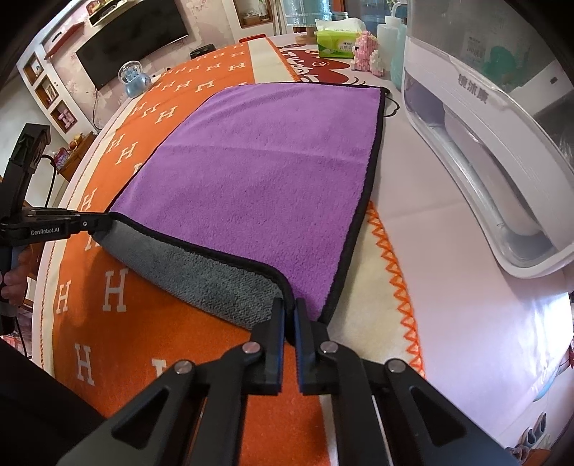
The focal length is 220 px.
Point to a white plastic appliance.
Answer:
(484, 143)

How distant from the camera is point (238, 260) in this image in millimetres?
143

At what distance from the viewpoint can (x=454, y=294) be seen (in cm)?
12.7

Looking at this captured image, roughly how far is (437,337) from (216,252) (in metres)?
0.170

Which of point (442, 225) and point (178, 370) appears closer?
point (178, 370)

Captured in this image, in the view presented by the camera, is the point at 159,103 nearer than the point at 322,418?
No

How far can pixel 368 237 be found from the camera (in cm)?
15.7

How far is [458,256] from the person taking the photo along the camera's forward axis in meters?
0.139

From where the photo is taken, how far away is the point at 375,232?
0.158m

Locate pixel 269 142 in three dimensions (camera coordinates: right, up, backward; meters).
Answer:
(-0.019, 0.110, -0.213)

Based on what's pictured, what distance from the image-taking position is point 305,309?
0.346 feet

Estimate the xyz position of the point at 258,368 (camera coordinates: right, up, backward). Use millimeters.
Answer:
(-10, -42, -67)

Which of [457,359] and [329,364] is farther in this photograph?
[457,359]

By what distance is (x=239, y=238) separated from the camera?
0.549 feet

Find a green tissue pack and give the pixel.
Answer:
(337, 41)

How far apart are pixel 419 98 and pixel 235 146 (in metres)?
0.223

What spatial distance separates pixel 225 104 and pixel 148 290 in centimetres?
28.1

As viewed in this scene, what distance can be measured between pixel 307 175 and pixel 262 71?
1.123 ft

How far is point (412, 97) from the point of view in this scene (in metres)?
0.181

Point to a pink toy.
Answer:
[368,50]
